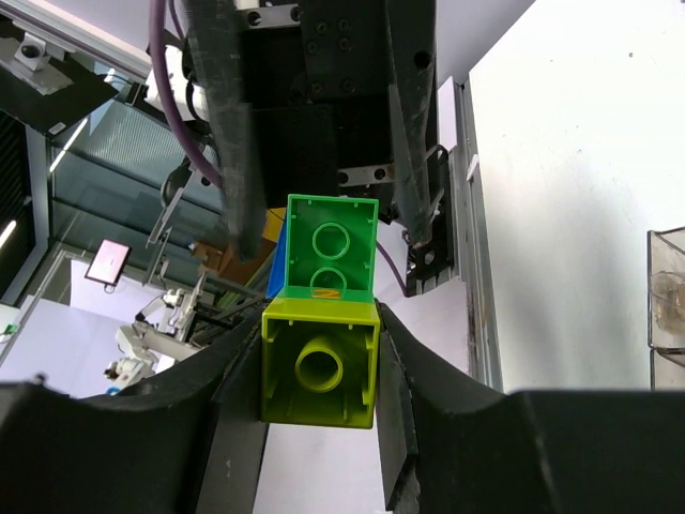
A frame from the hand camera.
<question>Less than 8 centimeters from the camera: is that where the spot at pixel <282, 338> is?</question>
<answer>No.</answer>
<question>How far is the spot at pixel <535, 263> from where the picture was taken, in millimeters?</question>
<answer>435 millimeters.</answer>
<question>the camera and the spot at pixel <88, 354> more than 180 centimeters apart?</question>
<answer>Yes.</answer>
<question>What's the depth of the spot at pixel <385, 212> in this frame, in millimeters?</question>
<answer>550 millimeters.</answer>
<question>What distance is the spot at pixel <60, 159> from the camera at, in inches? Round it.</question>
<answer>177 inches.</answer>
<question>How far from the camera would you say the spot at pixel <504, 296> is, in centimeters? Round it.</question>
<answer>46 centimeters.</answer>
